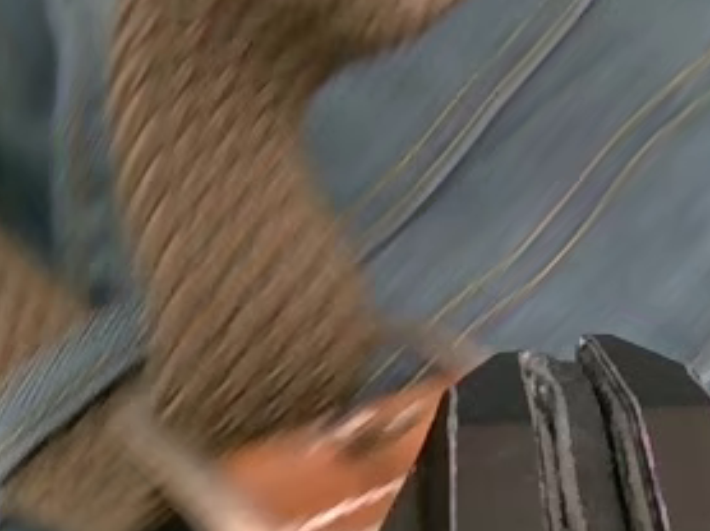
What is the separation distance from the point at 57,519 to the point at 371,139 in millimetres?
88

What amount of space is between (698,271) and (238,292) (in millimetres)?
75

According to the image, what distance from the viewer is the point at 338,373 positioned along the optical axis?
127 millimetres

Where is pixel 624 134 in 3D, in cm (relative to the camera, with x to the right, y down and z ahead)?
(4.8, -2.4, 17.5)

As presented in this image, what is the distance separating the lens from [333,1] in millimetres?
109

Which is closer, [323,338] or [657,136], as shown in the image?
[323,338]

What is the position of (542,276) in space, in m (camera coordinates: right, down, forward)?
(0.030, 0.002, 0.160)

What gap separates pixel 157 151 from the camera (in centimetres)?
11.2

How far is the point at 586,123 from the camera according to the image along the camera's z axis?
18.0 cm

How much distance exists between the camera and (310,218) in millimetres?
118

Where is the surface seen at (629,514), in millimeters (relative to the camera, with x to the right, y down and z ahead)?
(18, 17, 65)

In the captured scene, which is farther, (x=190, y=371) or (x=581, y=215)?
(x=581, y=215)

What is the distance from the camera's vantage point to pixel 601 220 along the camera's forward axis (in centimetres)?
16.4

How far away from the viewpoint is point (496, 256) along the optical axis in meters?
0.166

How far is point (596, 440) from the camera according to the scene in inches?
2.82

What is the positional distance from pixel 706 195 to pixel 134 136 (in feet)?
0.310

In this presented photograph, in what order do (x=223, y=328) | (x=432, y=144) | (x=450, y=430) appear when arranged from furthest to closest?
(x=432, y=144) → (x=223, y=328) → (x=450, y=430)

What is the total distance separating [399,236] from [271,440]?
57 mm

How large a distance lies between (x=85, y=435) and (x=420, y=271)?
0.058 m

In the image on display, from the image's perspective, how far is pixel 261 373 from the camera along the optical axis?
0.402 feet

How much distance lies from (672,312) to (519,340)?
0.024m

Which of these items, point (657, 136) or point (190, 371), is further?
point (657, 136)

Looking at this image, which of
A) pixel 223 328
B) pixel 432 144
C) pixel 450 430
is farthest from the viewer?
pixel 432 144
